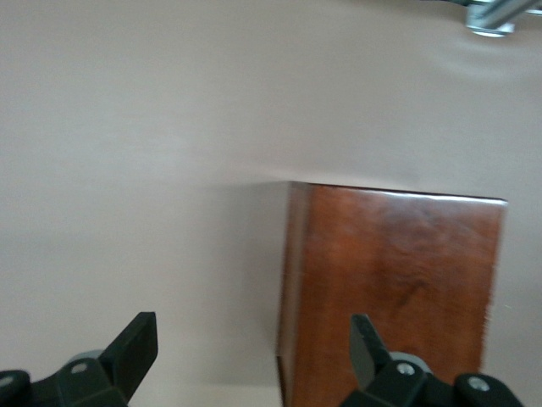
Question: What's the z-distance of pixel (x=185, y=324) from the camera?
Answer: 62.8 centimetres

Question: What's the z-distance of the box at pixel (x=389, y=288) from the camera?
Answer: 42.1 centimetres

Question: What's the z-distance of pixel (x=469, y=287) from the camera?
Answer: 42.7 centimetres

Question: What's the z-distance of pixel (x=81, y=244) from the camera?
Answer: 60.5 centimetres

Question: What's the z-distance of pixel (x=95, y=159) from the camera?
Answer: 59.4 centimetres

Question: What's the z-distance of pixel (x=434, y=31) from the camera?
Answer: 60.9 centimetres

